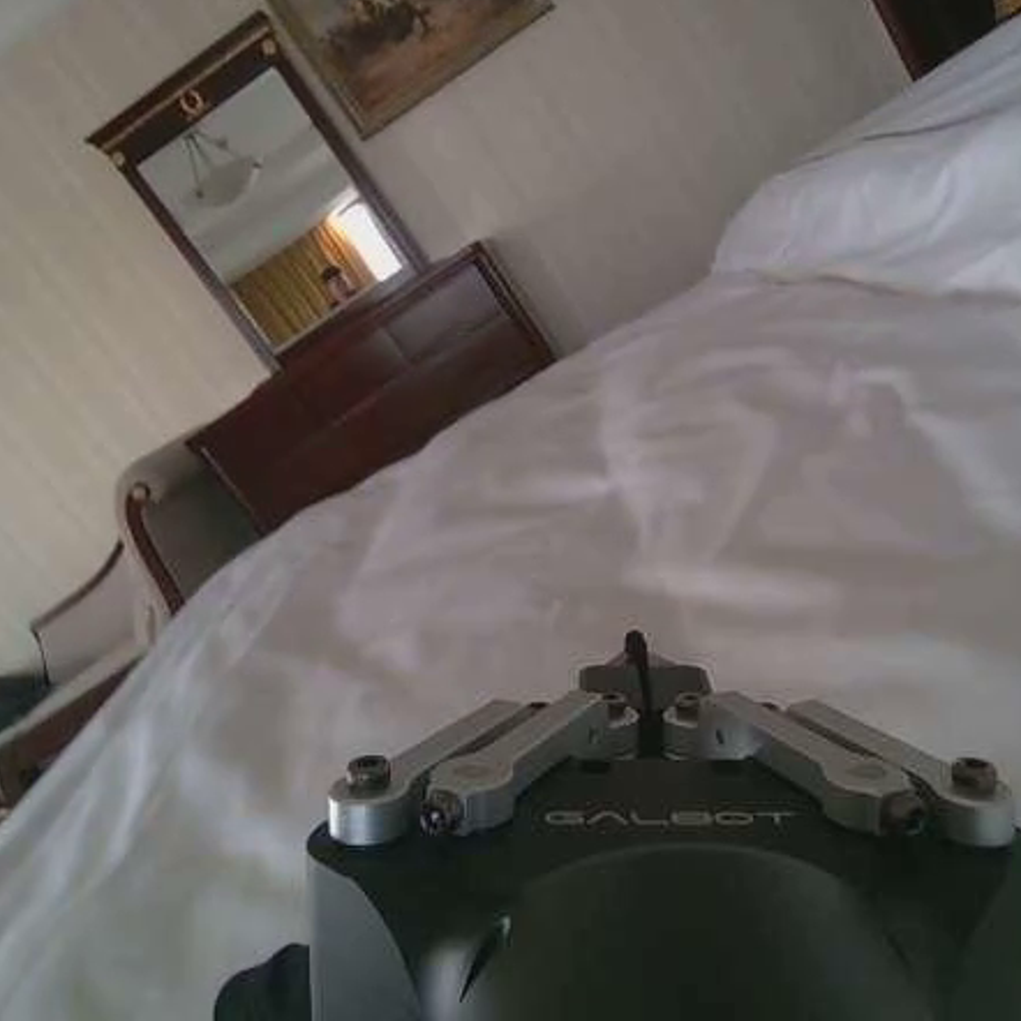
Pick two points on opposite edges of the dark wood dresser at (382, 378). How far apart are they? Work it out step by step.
Physical size ≈ 113.4 cm
Opposite edges: (225, 481), (511, 295)
Size in the image = √((511 − 225)² + (481 − 295)²) = 341 px
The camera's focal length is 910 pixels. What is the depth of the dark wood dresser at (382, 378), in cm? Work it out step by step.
Depth = focal length × physical size / size in the image = 910 × 113.4 / 341 = 302.6 cm
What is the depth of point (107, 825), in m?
0.642
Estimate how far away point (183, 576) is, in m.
2.833
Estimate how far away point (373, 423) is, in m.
2.963
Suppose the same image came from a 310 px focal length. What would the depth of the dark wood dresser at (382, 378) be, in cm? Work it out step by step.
Depth = focal length × physical size / size in the image = 310 × 113.4 / 341 = 103.1 cm
